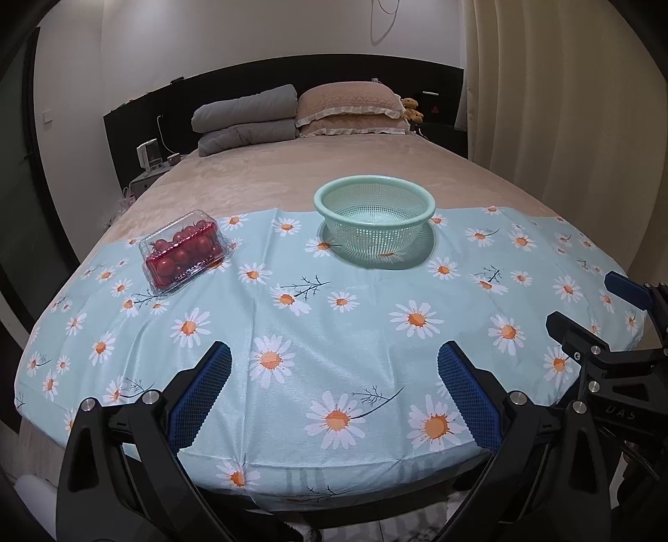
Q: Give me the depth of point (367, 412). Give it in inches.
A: 9.0 inches.
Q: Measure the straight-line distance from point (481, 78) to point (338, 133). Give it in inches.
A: 41.8 inches.
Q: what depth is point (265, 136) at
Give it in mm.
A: 1281 millimetres.
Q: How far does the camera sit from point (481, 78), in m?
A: 1.102 metres.
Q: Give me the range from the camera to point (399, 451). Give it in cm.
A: 20.2 centimetres.
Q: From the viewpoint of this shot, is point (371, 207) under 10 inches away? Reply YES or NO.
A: NO.
